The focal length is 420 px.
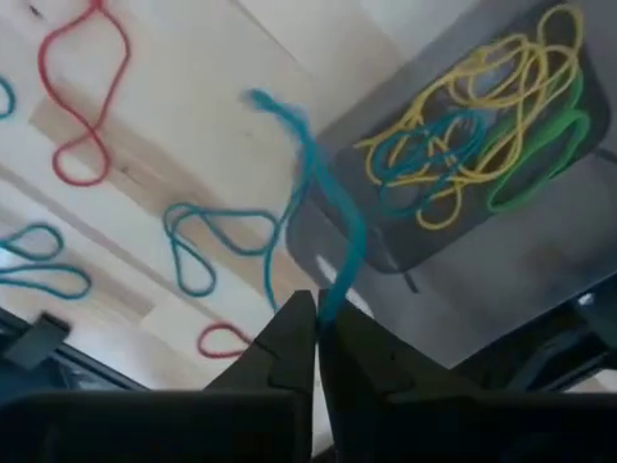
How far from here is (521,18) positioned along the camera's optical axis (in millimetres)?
239

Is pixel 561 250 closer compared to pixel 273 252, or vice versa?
pixel 273 252

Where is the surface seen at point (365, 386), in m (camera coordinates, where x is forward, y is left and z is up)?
(0.066, -0.009, -0.024)

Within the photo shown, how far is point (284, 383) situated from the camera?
60 millimetres

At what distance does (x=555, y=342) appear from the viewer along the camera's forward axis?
33.5 cm

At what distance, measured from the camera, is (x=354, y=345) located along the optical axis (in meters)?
0.07

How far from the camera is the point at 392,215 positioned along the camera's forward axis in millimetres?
291

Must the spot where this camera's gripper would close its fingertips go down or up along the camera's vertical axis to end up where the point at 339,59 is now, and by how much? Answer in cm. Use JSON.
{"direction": "up", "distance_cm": 11.7}

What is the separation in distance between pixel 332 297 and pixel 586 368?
356 mm

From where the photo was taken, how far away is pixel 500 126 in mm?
266

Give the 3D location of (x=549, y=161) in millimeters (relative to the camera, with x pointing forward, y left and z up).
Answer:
(284, -157, 46)

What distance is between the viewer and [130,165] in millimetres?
254

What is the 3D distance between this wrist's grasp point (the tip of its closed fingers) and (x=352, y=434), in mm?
40

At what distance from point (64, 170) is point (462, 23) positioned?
250 millimetres

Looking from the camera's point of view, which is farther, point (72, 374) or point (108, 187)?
point (72, 374)

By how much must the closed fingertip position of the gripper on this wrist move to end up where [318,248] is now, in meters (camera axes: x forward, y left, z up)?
(0.190, -0.004, 0.007)

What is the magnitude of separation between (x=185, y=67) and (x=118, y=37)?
0.125 feet

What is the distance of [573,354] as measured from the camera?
358 mm

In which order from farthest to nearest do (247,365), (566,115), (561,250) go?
(561,250) > (566,115) > (247,365)

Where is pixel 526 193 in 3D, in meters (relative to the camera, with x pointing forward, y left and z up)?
(0.294, -0.147, 0.026)

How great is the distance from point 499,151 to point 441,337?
162 mm

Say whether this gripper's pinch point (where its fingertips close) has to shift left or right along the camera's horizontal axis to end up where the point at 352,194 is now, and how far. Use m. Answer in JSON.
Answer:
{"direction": "right", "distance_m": 0.027}

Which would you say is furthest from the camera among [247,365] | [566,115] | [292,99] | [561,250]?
[561,250]

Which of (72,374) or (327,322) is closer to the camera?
(327,322)

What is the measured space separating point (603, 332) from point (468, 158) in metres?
0.18

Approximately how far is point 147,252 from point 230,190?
0.253ft

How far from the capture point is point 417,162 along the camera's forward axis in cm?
27.2
